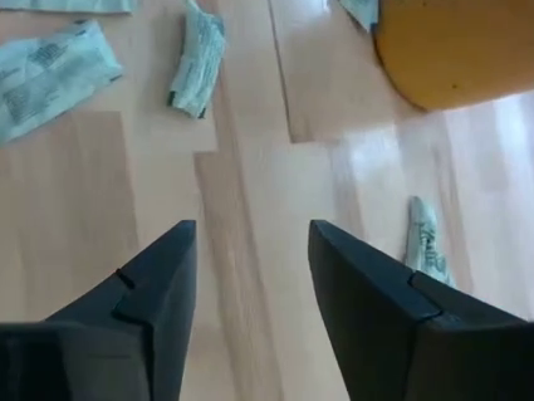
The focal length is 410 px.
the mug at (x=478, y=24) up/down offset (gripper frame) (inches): up 2.1
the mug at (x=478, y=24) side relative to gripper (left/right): right
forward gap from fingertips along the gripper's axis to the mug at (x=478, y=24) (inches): 4.8
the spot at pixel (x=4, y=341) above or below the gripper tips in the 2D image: below
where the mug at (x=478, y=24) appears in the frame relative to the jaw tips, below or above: above
